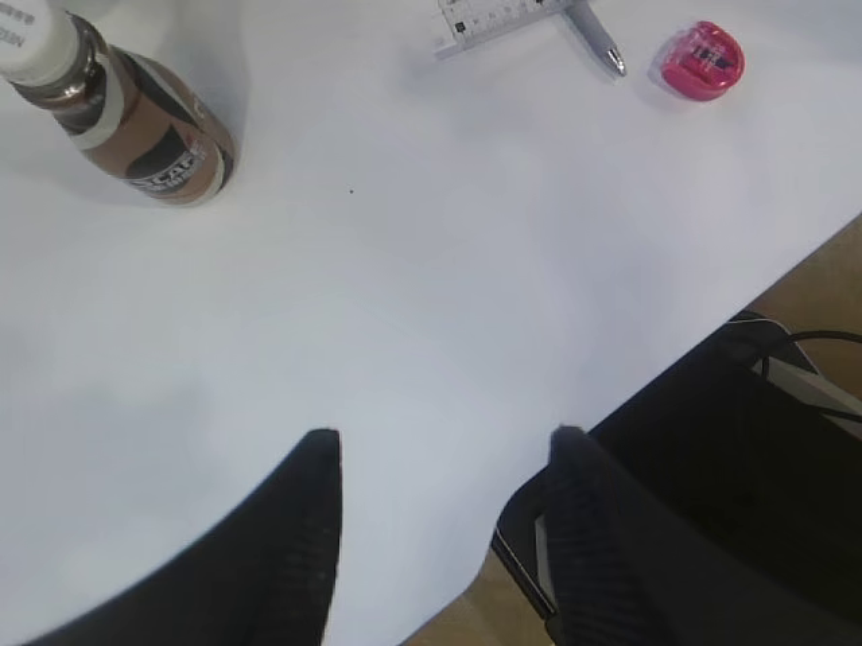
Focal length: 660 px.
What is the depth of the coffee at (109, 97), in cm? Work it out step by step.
Actual size ≈ 4.8 cm
Edge pixels: (79, 149), (135, 54)
Size in pixels = √((135 - 79)² + (149 - 54)²) = 110 px
Distance from the camera = focal length × actual size / size in pixels = 660 × 4.8 / 110 = 28.8 cm
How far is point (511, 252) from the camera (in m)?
0.39
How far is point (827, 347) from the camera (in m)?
1.13
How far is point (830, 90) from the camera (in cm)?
39.3
